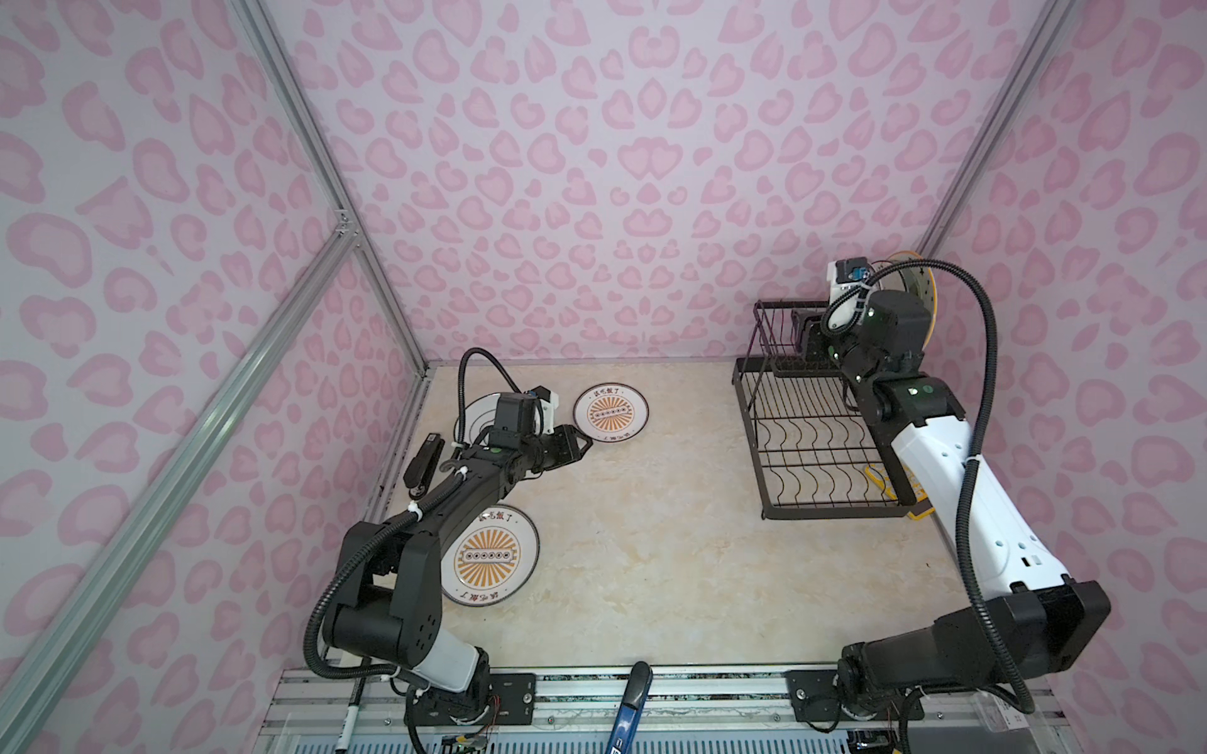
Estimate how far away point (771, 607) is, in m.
0.846
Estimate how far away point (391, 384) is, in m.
1.147
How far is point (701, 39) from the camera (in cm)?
75.2
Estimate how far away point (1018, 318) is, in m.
0.818
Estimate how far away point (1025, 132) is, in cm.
78.3
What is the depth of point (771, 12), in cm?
73.3
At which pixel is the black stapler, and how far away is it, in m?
(433, 445), 1.046 m
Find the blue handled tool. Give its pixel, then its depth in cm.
(621, 740), 68.0 cm
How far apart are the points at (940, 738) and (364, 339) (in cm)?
127.5
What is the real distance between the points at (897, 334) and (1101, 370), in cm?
40.7
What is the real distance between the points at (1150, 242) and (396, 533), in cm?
99.2
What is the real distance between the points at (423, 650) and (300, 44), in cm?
90.9
